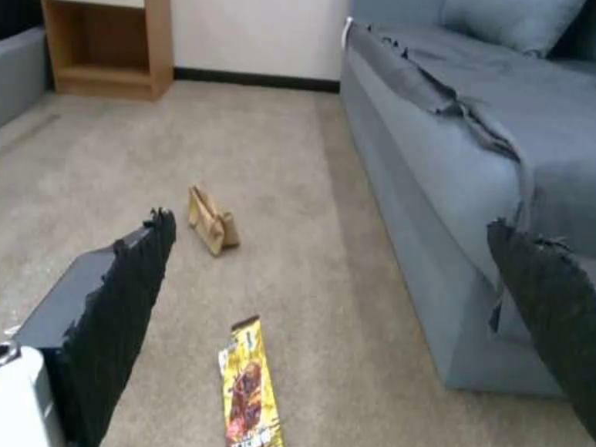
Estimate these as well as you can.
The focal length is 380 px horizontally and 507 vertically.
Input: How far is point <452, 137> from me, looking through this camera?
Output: Estimated at 55.2 centimeters.
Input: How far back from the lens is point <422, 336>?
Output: Its depth is about 69.1 centimeters.
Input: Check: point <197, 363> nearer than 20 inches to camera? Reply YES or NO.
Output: NO
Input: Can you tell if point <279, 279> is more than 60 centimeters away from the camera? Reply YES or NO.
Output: YES
